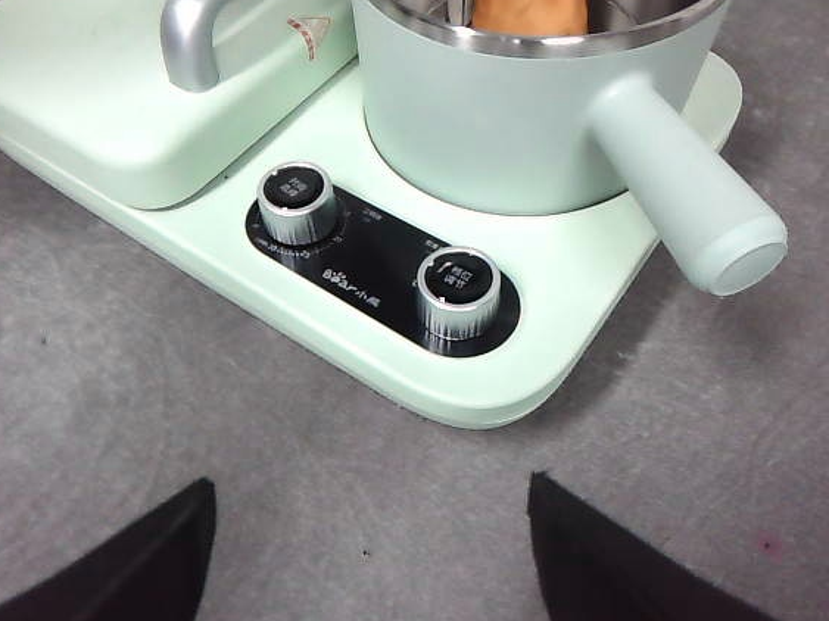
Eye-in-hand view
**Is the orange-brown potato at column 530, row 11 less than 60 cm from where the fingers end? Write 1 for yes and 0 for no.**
1

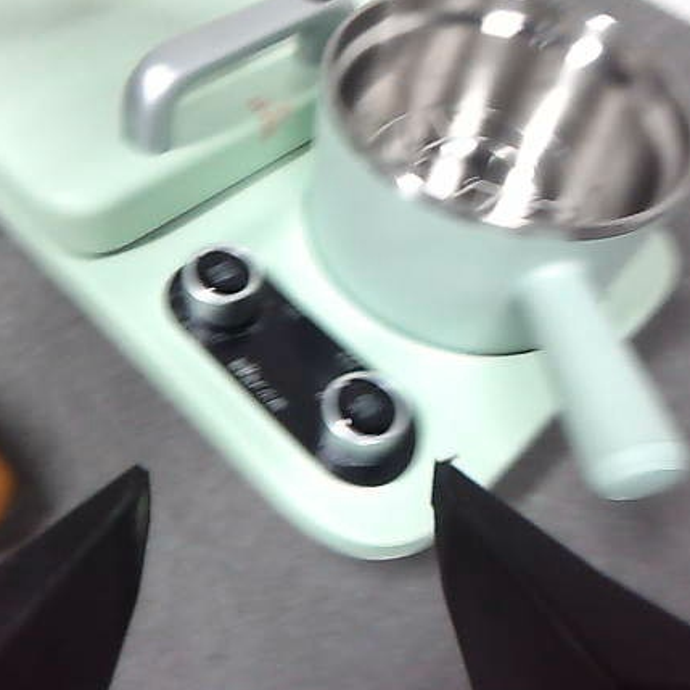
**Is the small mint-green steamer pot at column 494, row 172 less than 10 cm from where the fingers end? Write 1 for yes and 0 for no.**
0

